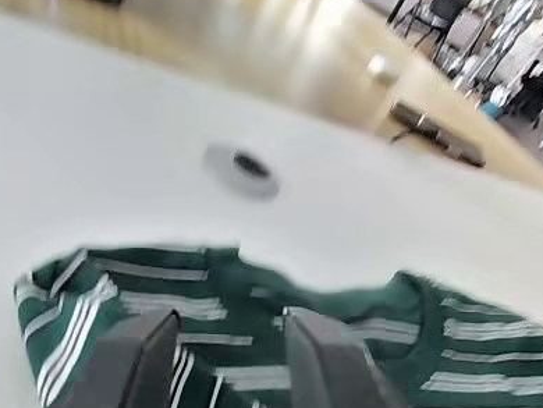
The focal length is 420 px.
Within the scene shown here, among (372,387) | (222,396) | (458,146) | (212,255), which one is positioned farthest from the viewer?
(458,146)

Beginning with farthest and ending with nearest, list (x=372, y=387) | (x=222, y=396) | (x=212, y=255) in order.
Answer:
1. (x=212, y=255)
2. (x=222, y=396)
3. (x=372, y=387)

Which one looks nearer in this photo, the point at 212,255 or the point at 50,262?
the point at 50,262

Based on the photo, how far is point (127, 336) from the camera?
7.2 cm

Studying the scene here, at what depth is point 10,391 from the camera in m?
0.124

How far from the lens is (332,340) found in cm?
7.6

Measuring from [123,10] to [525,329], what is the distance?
0.415 metres

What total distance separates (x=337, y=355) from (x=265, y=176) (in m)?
0.239

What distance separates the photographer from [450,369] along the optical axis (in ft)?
0.713

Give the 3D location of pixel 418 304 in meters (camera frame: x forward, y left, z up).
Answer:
(0.239, -0.080, -0.056)

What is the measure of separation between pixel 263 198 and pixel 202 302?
12.7 centimetres

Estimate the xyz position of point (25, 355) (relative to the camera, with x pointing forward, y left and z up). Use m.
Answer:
(0.134, 0.087, -0.053)

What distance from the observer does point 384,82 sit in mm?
656

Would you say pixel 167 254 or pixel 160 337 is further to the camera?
pixel 167 254

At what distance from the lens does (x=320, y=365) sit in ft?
0.228

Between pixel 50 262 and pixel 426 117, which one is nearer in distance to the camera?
pixel 50 262

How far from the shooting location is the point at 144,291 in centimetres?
16.0

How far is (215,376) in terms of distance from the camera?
6.00 inches

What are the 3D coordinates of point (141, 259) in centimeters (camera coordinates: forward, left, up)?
(18.0, 5.8, -2.4)

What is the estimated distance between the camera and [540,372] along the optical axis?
26.3 cm

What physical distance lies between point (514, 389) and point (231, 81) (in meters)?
0.318

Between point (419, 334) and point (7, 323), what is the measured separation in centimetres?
18.9

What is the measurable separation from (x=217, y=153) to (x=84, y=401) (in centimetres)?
25.0
